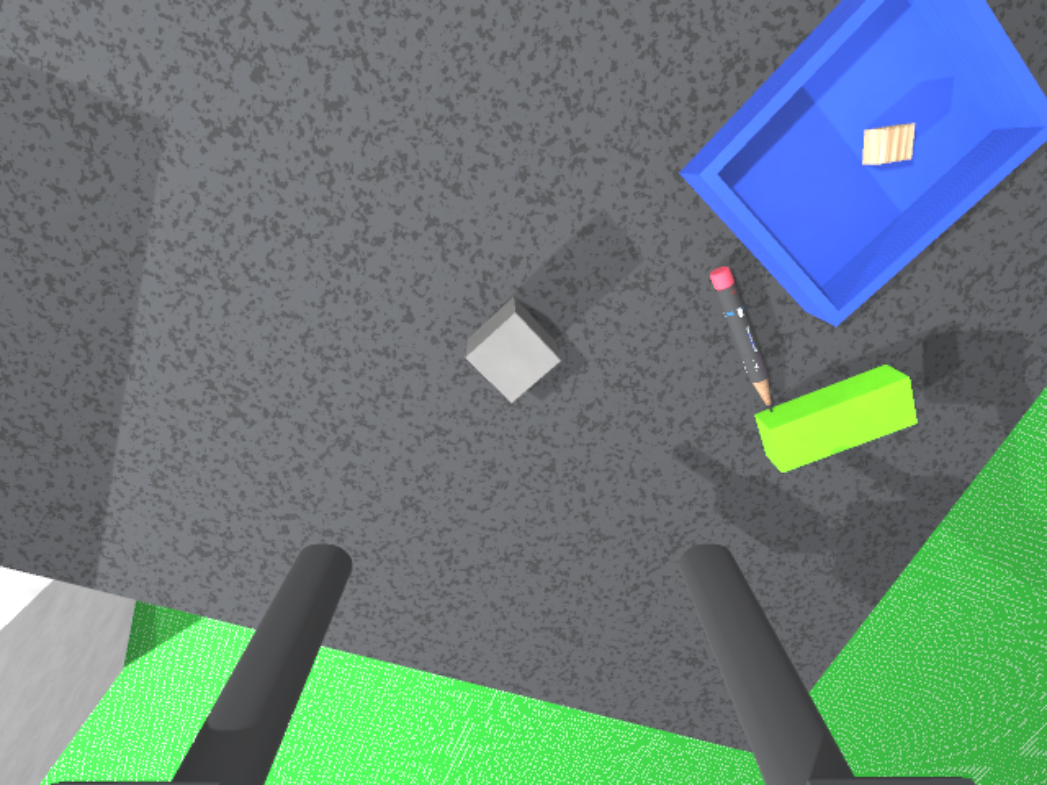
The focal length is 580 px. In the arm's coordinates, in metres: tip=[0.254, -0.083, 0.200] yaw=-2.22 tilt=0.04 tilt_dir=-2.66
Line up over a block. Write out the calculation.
Block: pixel (512, 350)
Going straight down, the gripper lands at: (503, 295)
Offset right in the image: about 0.006 m
Offset up in the image: about -0.027 m
Image right, in the arm's axes = (cos(yaw), sin(yaw)) = (cos(-2.22), sin(-2.22)) = (-0.605, -0.797)
Image up, in the arm's axes = (-sin(yaw), cos(yaw)) = (0.797, -0.605)
Move = offset right * image right + offset up * image up = 0.006 * (-0.605, -0.797) + (-0.027) * (0.797, -0.605) = (-0.025, 0.012) m
Target = tip + move = (0.254, -0.083) + (-0.025, 0.012) = (0.229, -0.071) m
Distance to move = sqrt((-0.025)^2 + 0.012^2) = 0.028 m
Lined up before moving (within 0.02 m)? 0.028 >= 0.02, so no
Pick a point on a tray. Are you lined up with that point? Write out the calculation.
Tray: pixel (823, 144)
Going straight down, the gripper lands at: (503, 295)
Offset right in the image: about 0.216 m
Offset up in the image: about 0.102 m
Image right, in the arm's axes = (cos(yaw), sin(yaw)) = (cos(-2.22), sin(-2.22)) = (-0.605, -0.797)
Image up, in the arm's axes = (-sin(yaw), cos(yaw)) = (0.797, -0.605)
Move = offset right * image right + offset up * image up = 0.216 * (-0.605, -0.797) + 0.102 * (0.797, -0.605) = (-0.049, -0.234) m
Target = tip + move = (0.254, -0.083) + (-0.049, -0.234) = (0.205, -0.317) m
Distance to move = sqrt((-0.049)^2 + (-0.234)^2) = 0.239 m
Lined up (within 0.02 m)? 0.239 >= 0.02, so no
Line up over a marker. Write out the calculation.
Marker: pixel (741, 331)
Going straight down, the gripper lands at: (503, 295)
Offset right in the image: about 0.174 m
Offset up in the image: about -0.025 m
Image right, in the arm's axes = (cos(yaw), sin(yaw)) = (cos(-2.22), sin(-2.22)) = (-0.605, -0.797)
Image up, in the arm's axes = (-sin(yaw), cos(yaw)) = (0.797, -0.605)
Move = offset right * image right + offset up * image up = 0.174 * (-0.605, -0.797) + (-0.025) * (0.797, -0.605) = (-0.125, -0.124) m
Target = tip + move = (0.254, -0.083) + (-0.125, -0.124) = (0.129, -0.207) m
Distance to move = sqrt((-0.125)^2 + (-0.124)^2) = 0.176 m
Lined up before moving (within 0.02 m)? 0.176 >= 0.02, so no
